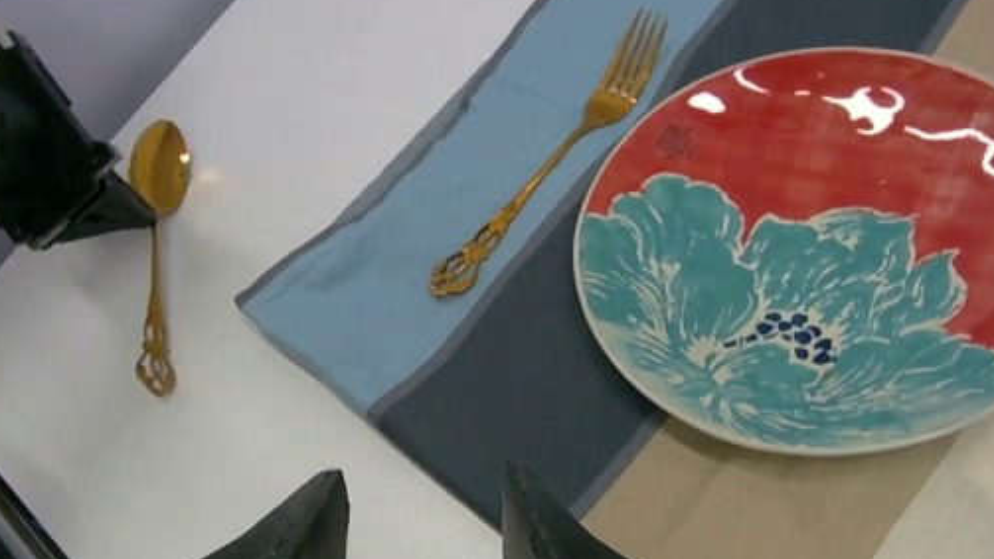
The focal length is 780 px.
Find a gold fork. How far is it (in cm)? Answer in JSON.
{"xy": [629, 74], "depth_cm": 44.1}
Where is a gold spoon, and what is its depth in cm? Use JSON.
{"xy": [159, 174], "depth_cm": 52.7}
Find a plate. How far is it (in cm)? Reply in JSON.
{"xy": [827, 243], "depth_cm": 36.2}
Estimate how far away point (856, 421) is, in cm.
31.7
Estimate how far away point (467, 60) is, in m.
0.497
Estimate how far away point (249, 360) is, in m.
0.463
